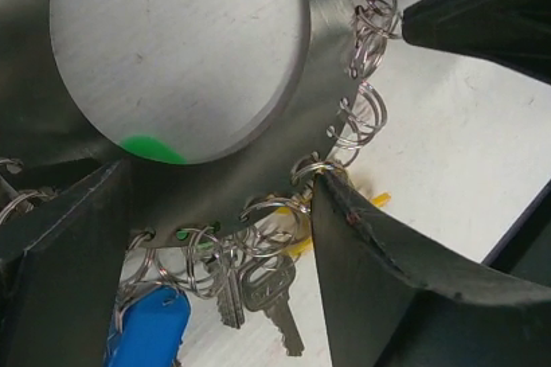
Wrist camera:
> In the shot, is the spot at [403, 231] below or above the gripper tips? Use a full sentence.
The spot at [403, 231] appears below the gripper tips in the shot.
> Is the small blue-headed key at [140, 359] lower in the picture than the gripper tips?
Yes.
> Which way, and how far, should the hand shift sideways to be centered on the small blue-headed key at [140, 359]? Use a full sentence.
Relative to the jaws, the side-to-side position of the small blue-headed key at [140, 359] is 26 mm left.
